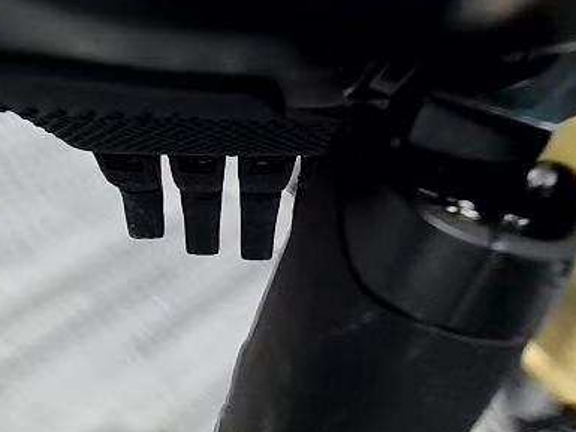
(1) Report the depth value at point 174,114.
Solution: Roughly 67 millimetres
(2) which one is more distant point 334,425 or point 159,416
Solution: Point 159,416
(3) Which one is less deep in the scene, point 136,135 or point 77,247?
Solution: Point 136,135
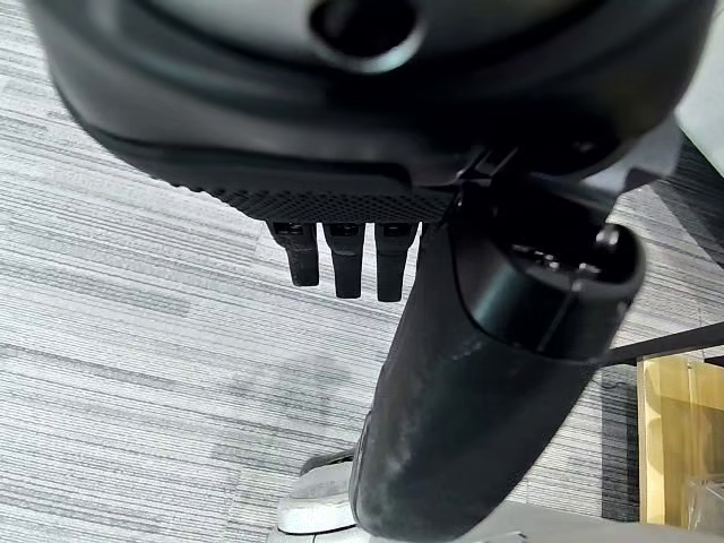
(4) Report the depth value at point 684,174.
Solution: Roughly 832 millimetres
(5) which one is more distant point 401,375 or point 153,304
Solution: Point 153,304
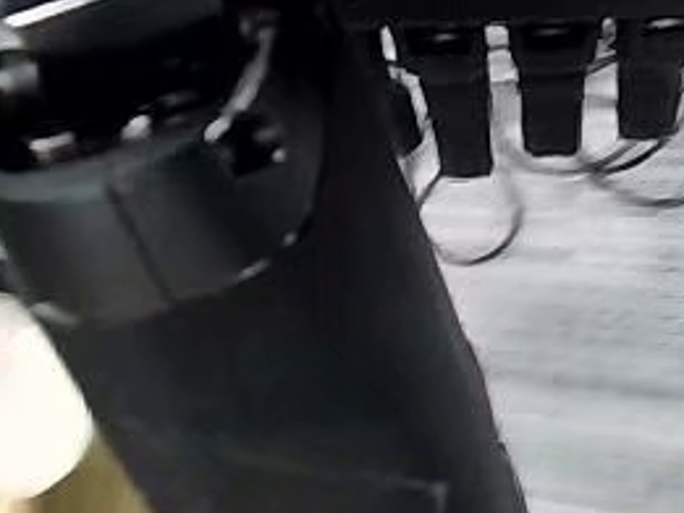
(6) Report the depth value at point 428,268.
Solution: Roughly 76 millimetres
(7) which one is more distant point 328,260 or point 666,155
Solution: Point 666,155
